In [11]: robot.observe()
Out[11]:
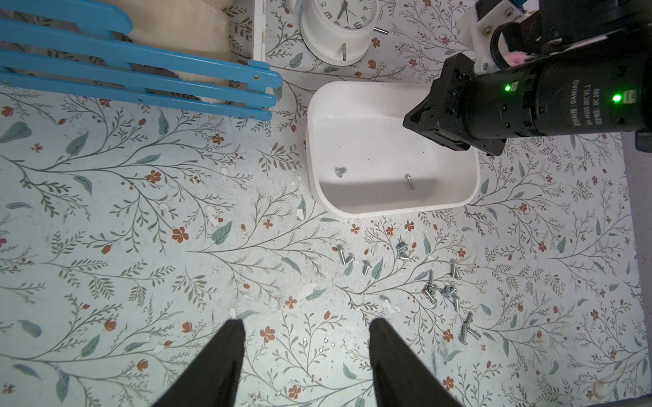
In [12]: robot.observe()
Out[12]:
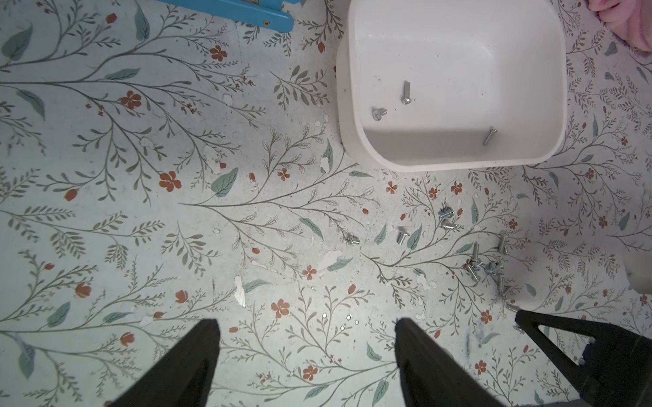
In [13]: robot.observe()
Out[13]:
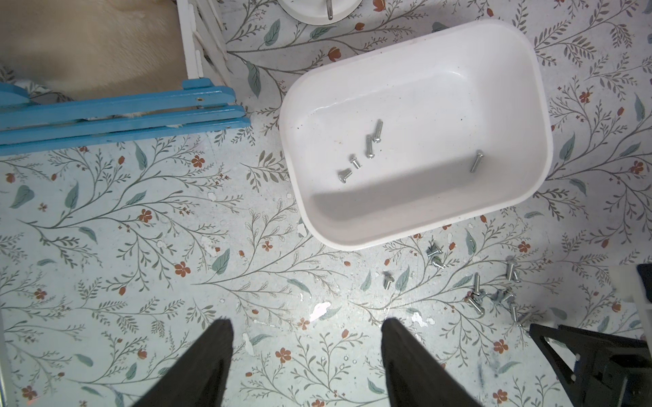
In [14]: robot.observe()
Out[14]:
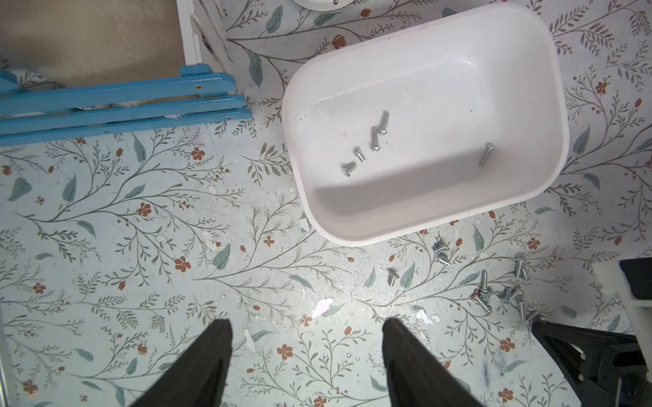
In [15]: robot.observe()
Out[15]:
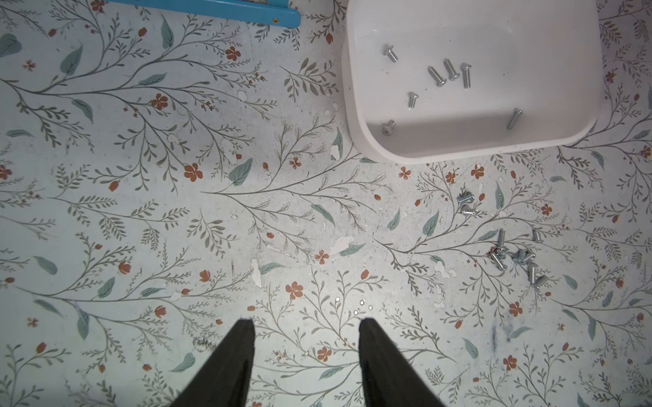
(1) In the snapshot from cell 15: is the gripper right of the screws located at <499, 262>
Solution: no
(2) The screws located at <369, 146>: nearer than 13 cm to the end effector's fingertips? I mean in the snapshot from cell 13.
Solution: no
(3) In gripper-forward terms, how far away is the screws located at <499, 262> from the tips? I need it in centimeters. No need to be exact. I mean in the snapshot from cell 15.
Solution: approx. 15 cm
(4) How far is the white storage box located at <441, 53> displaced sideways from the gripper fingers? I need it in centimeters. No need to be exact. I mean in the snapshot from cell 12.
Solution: right 16 cm
